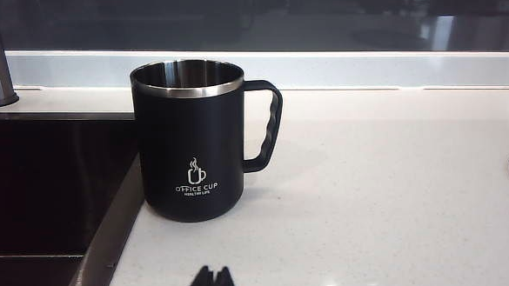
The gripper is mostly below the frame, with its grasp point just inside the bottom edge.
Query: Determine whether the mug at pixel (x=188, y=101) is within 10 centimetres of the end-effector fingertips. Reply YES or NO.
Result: NO
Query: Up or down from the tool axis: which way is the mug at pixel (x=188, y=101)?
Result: down
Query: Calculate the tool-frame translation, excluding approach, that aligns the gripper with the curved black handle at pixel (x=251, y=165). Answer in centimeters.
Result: right by 0.3 centimetres, down by 12.4 centimetres
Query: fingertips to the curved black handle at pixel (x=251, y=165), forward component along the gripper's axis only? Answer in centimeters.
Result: 21.4 centimetres
